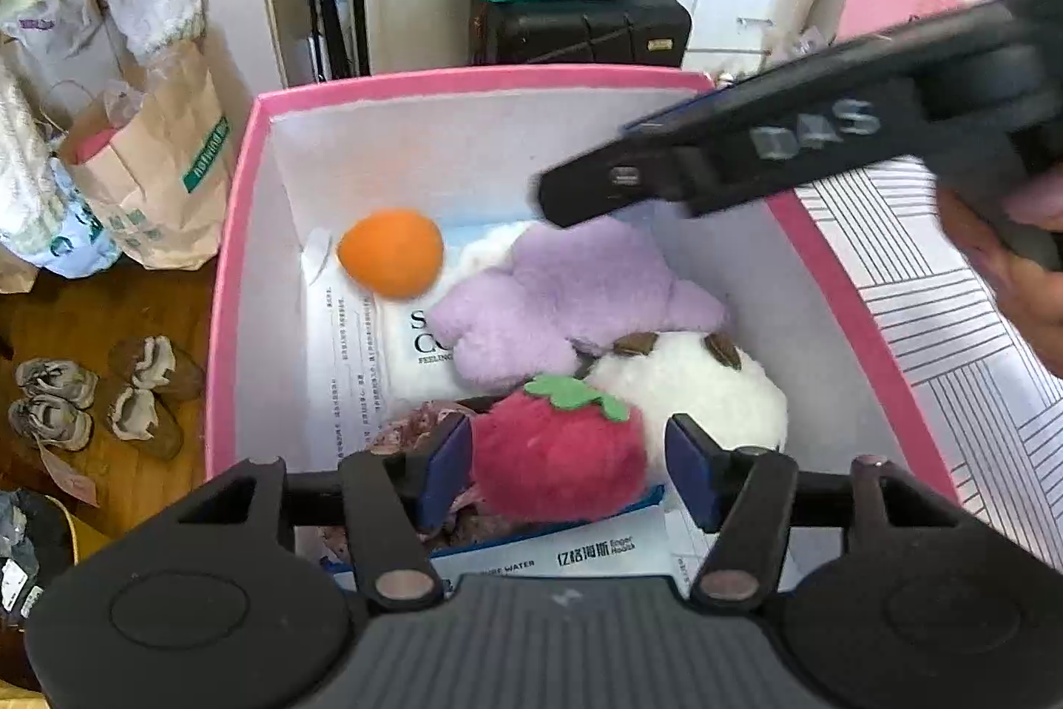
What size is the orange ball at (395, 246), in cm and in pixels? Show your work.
Real span ≈ 4.0 cm
Edges: (370, 289), (417, 211)
Span in the image = sqrt((417 - 370)^2 + (289 - 211)^2) = 91 px
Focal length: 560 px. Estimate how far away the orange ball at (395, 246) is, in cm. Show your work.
Distance from the camera = focal length * real span / span in the image = 560 * 4.0 / 91 = 24.6 cm
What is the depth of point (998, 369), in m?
0.307
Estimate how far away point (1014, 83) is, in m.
0.062
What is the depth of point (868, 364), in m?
0.169
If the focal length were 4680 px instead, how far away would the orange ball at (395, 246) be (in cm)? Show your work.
Distance from the camera = focal length * real span / span in the image = 4680 * 4.0 / 91 = 205.7 cm
